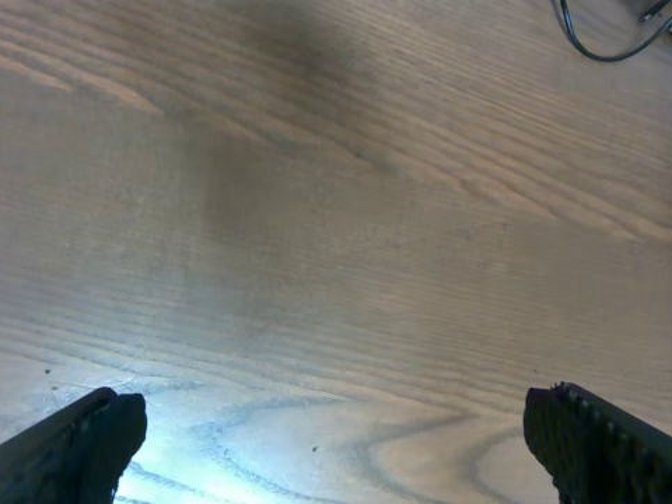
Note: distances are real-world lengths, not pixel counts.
Calculate the distance from point (438, 228) to point (315, 174).
Straight line: 112 millimeters.

Calculate the distance from point (41, 436) to point (367, 154).
Straight line: 323 millimeters.

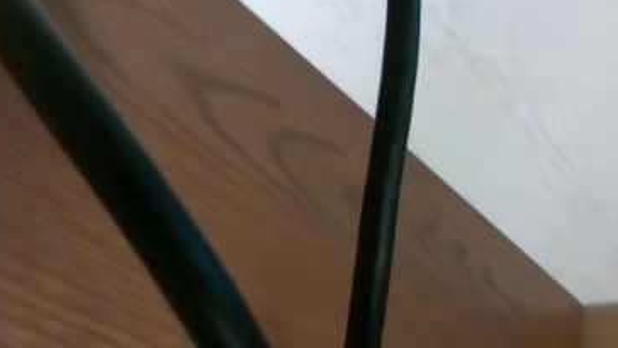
Calculate the distance from point (530, 128) to point (292, 56).
Straight line: 266 millimeters.

Calculate the distance from point (235, 89) to point (404, 311).
Straight line: 300 millimeters.

